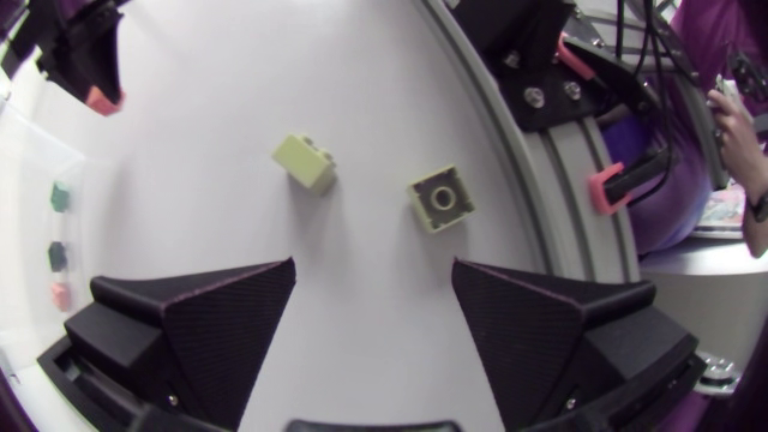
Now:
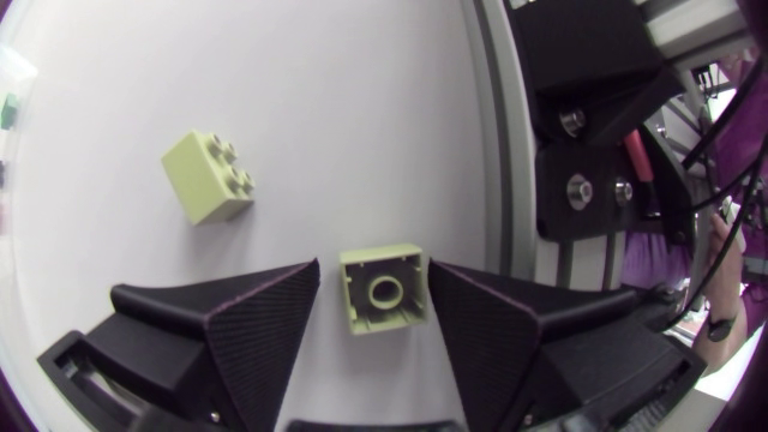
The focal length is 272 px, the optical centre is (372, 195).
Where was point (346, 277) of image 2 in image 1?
[415, 194]
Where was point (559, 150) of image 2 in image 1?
[510, 78]
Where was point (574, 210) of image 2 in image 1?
[535, 108]
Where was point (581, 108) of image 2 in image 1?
[514, 49]
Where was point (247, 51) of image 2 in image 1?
[298, 88]
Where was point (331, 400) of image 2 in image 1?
[430, 317]
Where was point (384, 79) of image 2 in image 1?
[394, 81]
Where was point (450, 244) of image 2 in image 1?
[473, 167]
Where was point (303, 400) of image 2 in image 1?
[408, 325]
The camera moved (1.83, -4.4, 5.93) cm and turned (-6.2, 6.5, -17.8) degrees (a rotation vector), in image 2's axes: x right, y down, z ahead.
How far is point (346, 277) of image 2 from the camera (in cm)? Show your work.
In image 1: (415, 194)
Lens distortion: small
With the camera's turn undone = (415, 194) rotated by (6.2, -6.5, 17.8) degrees = (387, 173)
Disparity in y = 173 - 277 = -104 px
Pixels from centre = 173 - 195 = -22 px
Depth = (focal length × move down - pixels from centre × move ahead) / disparity = (272 × (-4.4) - (-22) × 5.93) / (-104) = (-1196.8 - (-130.46)) / (-104) = -1066.34 / (-104) = 10.3 cm
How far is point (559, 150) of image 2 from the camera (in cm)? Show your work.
In image 1: (510, 78)
Lens distortion: too large to triangulate
Estimated depth ≈ 8.8 cm
